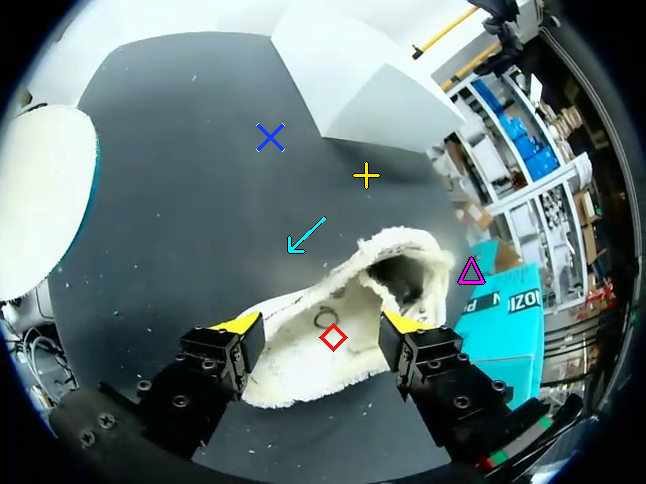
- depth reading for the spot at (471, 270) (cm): 39.3
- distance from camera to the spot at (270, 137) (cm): 23.0
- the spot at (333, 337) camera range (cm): 17.3
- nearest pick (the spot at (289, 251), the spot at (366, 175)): spot at (289, 251)
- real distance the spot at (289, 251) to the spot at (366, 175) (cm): 17.0
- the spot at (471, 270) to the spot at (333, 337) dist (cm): 39.3
